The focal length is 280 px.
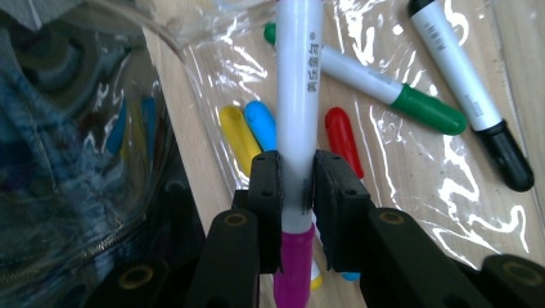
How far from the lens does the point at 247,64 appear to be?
0.185m

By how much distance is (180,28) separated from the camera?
184 millimetres

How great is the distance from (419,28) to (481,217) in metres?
0.130

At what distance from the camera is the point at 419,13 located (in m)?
0.162

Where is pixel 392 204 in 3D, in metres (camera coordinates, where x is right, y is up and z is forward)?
(0.081, -0.034, 0.188)

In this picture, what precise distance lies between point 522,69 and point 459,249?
0.399 ft

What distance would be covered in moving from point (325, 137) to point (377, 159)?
37 mm

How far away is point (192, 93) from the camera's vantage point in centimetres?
19.0

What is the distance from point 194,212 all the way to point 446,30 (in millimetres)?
203

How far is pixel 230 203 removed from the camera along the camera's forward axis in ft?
0.642

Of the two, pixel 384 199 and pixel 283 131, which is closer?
pixel 283 131

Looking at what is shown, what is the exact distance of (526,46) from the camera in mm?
170

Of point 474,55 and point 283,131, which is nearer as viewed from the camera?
point 283,131

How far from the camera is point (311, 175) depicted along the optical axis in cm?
10.9

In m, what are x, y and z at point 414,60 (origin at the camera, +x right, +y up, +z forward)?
(0.090, 0.059, 0.176)

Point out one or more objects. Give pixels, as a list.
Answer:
- clear plastic pouch [411, 173]

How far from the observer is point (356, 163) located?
0.177m

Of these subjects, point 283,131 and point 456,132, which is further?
point 456,132
